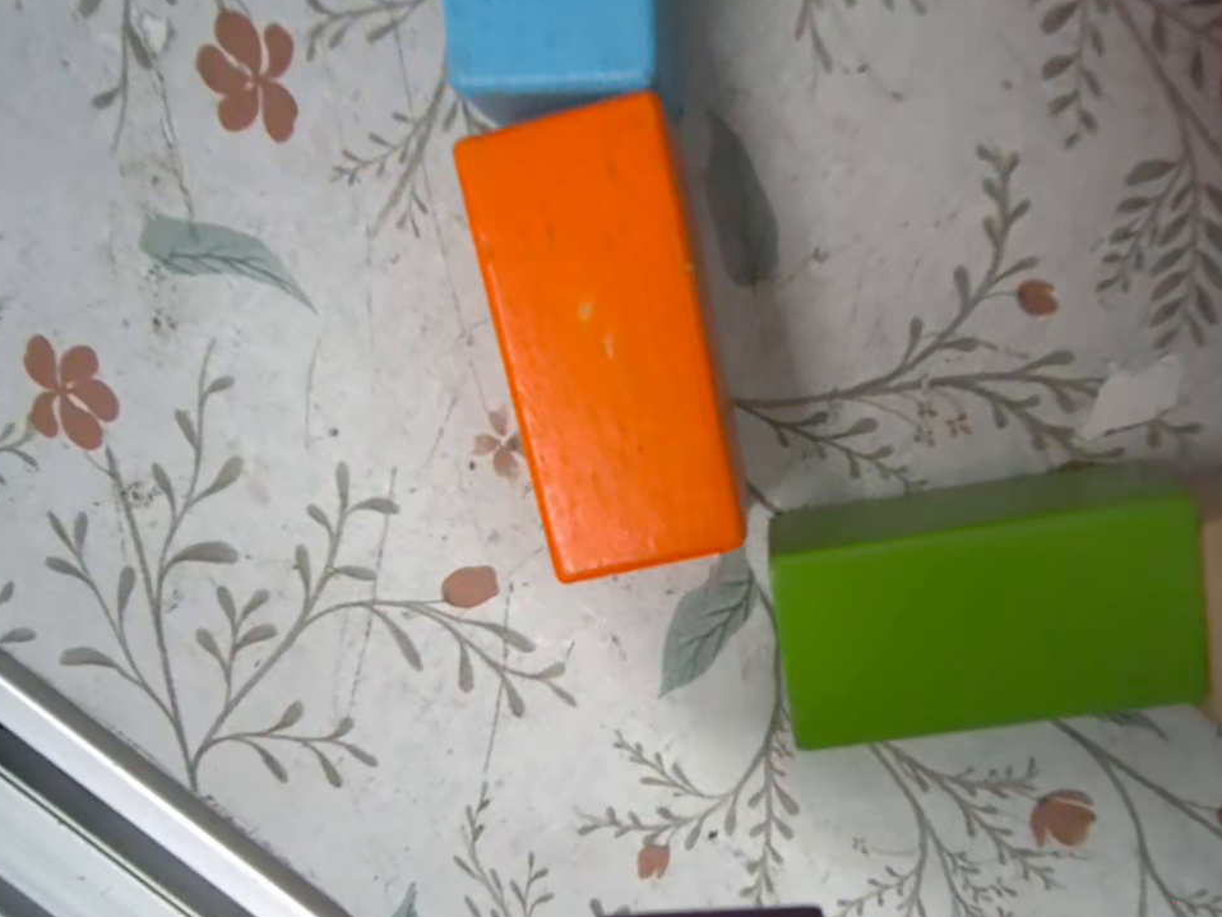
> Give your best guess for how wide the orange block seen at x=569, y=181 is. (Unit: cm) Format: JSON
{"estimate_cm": 2.8}
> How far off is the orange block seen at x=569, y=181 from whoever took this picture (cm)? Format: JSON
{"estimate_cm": 11.5}
